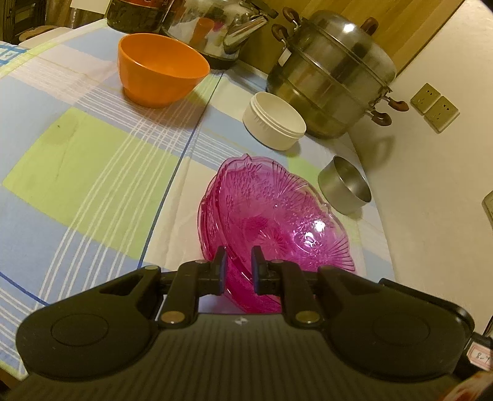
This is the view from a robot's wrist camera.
**Question:** Which way should the camera turn, right or left, for the orange bowl at pixel (168, 78) to still be visible after whatever is at the centre of the current view has left the frame?
**Answer:** Left

**Question:** If an object at the centre and the orange bowl at pixel (168, 78) were listed from right to left, would the orange bowl at pixel (168, 78) be listed before or after the centre object?
**Answer:** After

